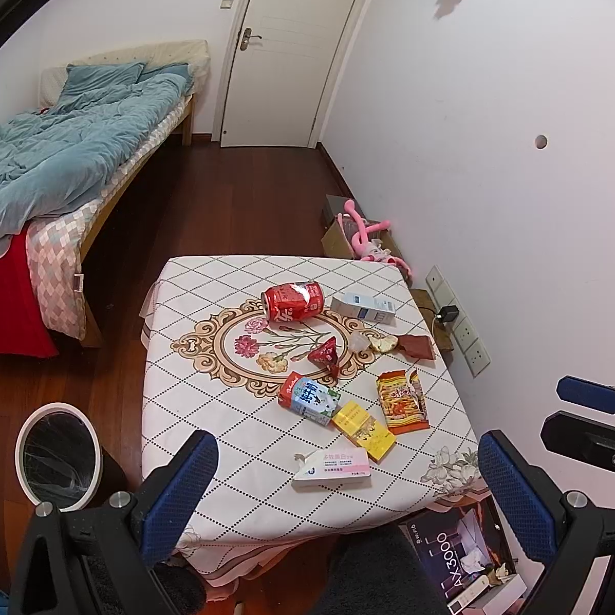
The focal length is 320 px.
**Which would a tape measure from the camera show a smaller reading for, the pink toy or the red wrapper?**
the red wrapper

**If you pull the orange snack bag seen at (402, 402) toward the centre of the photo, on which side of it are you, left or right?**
left

